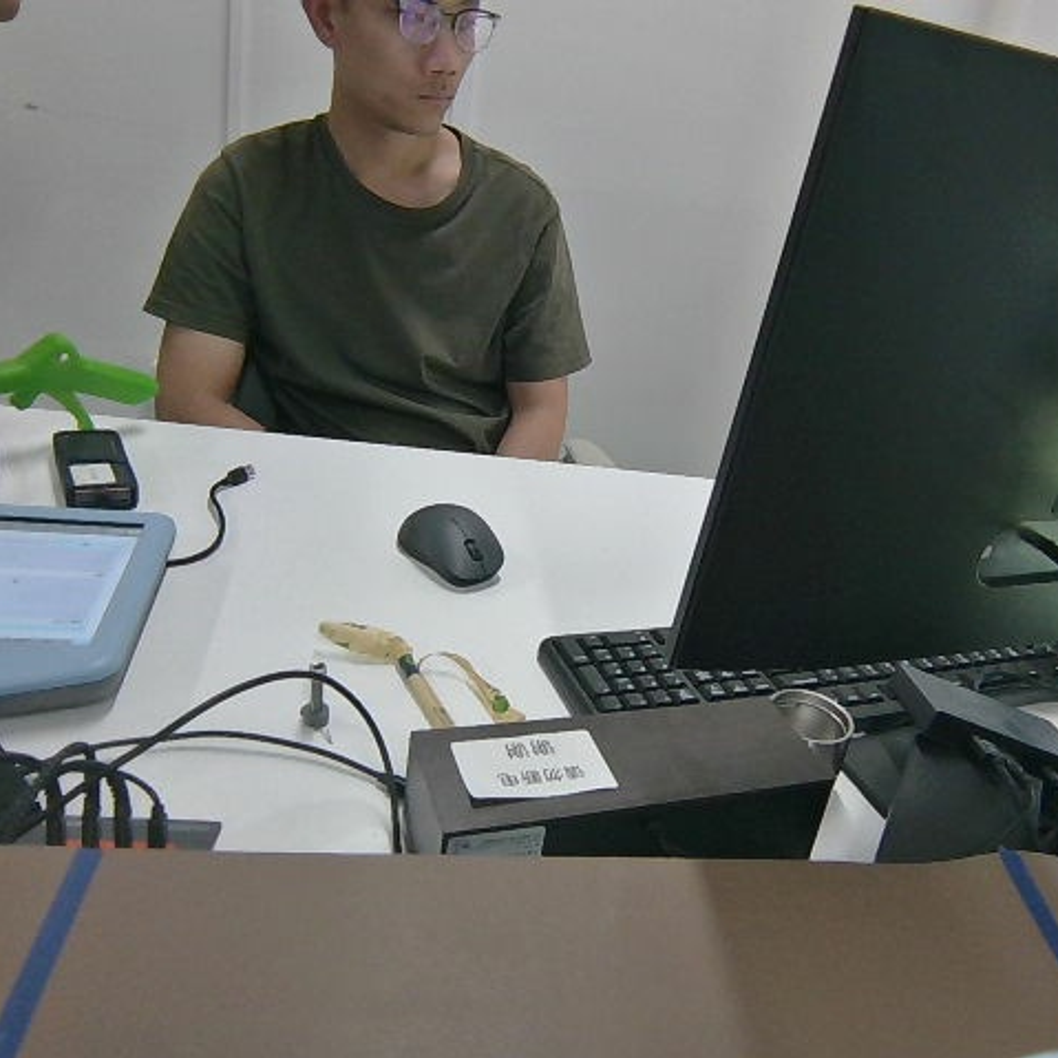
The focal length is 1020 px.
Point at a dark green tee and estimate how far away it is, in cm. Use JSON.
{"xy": [383, 319], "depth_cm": 121.8}
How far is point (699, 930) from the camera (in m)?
0.415
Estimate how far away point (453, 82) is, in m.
1.129
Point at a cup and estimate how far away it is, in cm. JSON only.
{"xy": [816, 716], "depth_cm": 68.2}
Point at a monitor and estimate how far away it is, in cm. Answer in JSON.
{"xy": [1045, 255], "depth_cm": 47.3}
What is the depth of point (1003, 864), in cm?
47.9
